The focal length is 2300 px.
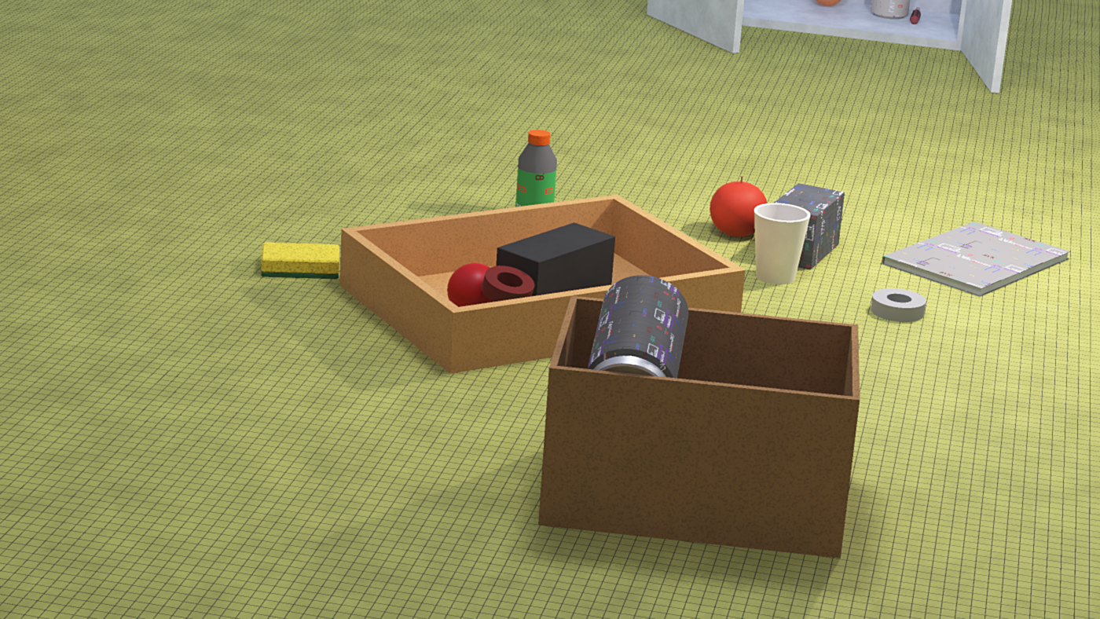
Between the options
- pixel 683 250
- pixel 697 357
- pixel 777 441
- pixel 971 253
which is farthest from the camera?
pixel 971 253

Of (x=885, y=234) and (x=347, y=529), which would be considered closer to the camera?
(x=347, y=529)

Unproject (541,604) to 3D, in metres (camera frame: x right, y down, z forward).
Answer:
(-0.008, 0.274, 2.139)

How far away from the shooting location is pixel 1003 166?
3.52m

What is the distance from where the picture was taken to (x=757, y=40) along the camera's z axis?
13.605 feet

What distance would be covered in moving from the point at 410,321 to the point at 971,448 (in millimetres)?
666

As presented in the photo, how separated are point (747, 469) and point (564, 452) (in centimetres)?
18.0

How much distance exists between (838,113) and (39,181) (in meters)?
1.31

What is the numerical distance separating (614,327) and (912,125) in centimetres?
155.3

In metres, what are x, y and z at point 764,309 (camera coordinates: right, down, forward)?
(0.269, 0.000, 2.887)

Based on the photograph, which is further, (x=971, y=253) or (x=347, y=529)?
(x=971, y=253)

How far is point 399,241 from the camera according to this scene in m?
2.88

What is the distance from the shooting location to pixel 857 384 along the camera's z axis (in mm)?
2239

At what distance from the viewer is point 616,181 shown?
333.4cm

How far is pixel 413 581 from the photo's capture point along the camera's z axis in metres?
2.16

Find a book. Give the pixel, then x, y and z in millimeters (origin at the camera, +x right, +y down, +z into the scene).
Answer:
[976,258], at (570, -68, 3082)

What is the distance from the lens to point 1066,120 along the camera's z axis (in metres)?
3.78

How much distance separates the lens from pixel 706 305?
278.8cm
